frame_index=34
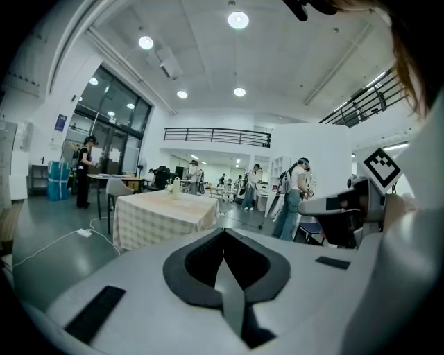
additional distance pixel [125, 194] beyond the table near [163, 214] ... 738 mm
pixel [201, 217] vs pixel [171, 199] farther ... pixel [171, 199]
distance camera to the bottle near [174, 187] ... 925 mm
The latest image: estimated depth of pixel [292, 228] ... 1598 mm
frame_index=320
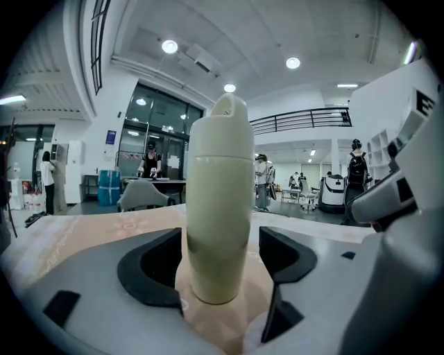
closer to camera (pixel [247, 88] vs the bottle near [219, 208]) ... the bottle near [219, 208]
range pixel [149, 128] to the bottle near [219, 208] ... 4711 mm
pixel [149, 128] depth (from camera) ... 3348 mm
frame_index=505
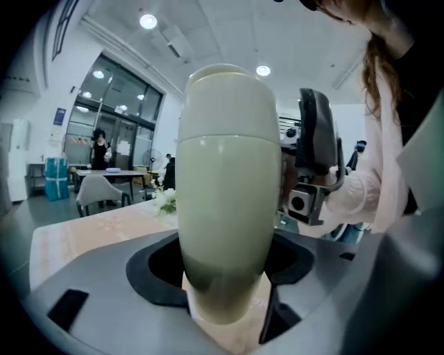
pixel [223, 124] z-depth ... 78 mm
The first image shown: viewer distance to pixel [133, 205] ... 580 mm
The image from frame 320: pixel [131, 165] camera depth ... 2894 mm
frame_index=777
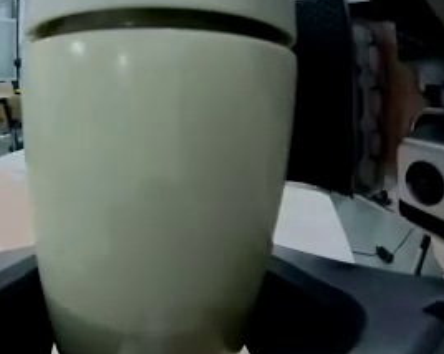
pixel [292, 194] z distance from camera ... 536 mm
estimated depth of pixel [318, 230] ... 426 mm
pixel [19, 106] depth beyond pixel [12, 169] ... 2705 mm
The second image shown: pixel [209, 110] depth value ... 5157 mm
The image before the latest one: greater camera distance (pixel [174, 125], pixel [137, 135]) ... pixel [174, 125]
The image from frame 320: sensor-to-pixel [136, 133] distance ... 3030 mm
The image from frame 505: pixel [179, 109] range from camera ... 5097 mm
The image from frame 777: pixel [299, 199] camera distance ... 520 mm
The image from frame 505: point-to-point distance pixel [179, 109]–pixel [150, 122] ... 1961 mm
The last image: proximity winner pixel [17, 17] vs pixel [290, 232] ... pixel [290, 232]
